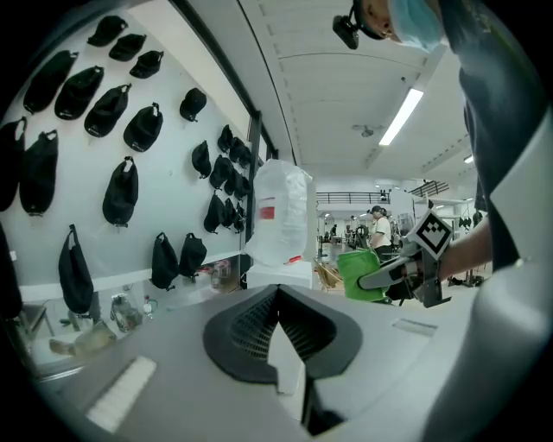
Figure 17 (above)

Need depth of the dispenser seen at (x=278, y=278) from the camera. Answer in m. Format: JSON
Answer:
{"value_m": 0.489}
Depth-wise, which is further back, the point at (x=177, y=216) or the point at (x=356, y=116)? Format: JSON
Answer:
{"value": "point at (x=356, y=116)"}
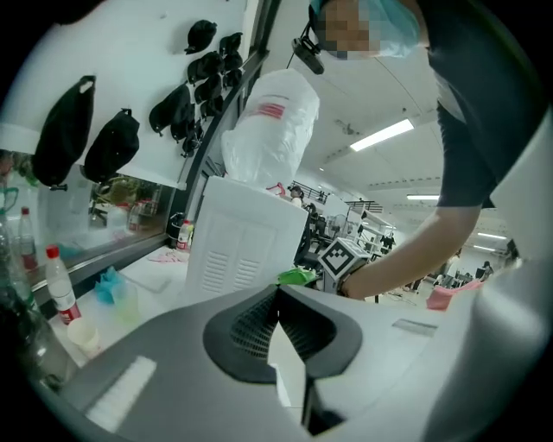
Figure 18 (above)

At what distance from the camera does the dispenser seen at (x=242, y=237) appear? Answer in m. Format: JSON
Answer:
{"value_m": 0.307}
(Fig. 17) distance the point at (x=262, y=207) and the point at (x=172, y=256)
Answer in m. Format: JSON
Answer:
{"value_m": 0.498}
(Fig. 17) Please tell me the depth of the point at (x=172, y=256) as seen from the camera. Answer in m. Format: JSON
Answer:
{"value_m": 0.518}
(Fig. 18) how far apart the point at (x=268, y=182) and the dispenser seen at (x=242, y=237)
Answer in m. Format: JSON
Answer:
{"value_m": 0.172}
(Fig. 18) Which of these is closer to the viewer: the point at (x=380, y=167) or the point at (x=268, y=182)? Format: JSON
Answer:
{"value": "point at (x=268, y=182)"}
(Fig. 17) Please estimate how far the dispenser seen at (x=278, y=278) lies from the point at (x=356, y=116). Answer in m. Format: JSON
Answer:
{"value_m": 2.638}
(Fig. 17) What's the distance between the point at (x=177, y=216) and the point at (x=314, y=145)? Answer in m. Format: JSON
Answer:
{"value_m": 2.924}
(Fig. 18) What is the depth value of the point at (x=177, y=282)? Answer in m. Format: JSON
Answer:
{"value_m": 0.453}
